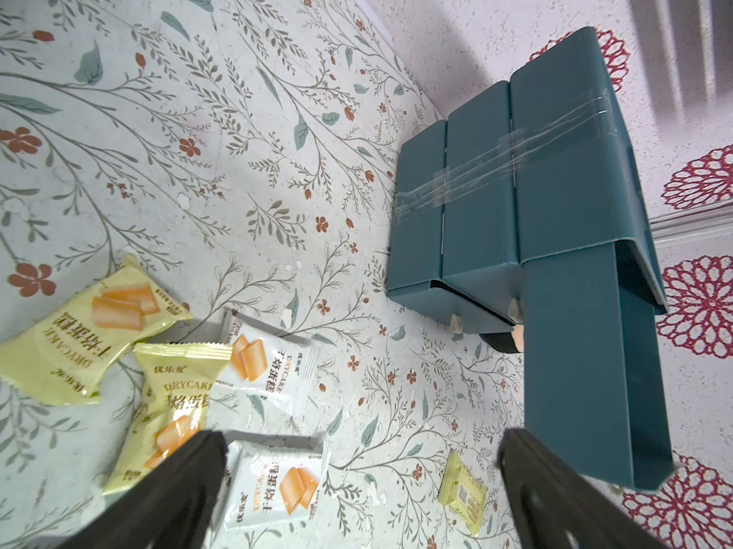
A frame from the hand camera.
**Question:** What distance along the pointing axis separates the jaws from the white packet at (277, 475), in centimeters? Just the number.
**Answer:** 7

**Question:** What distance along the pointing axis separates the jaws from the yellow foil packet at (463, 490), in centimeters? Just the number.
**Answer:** 15

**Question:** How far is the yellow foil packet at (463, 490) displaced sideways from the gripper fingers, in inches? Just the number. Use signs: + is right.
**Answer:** 4

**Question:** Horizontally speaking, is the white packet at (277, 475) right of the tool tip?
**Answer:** no

